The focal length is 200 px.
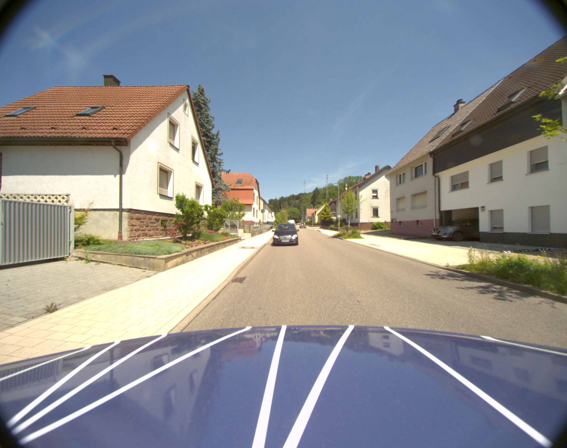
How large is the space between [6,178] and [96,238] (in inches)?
165

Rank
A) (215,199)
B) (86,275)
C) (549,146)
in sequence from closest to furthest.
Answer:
(86,275), (549,146), (215,199)

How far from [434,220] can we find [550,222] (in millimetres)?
7177

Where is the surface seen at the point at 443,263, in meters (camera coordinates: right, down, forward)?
(6.02, 1.39, 7.53)

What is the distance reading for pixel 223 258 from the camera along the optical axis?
348 inches

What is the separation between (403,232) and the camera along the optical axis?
20513 mm

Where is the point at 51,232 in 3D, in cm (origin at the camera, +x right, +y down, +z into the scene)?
(-602, 17, 513)

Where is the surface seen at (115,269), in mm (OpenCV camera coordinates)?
(-4754, 1211, 5605)

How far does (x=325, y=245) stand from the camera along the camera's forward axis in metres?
14.4

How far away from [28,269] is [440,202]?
70.4ft

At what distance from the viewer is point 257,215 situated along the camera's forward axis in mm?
40490

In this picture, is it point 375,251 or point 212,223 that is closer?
point 375,251

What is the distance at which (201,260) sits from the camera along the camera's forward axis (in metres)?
8.20

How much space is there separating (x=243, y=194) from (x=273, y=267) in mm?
29406

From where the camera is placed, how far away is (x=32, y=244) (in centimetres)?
481

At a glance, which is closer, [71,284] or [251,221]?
[71,284]

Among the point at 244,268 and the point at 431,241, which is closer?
the point at 244,268

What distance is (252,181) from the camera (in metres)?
37.2

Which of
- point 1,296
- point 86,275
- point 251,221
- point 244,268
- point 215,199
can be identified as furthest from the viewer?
point 251,221

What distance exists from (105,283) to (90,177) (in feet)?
17.2

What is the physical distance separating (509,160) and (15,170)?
2256 centimetres

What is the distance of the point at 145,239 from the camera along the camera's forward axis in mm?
8536

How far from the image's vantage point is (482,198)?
1211cm
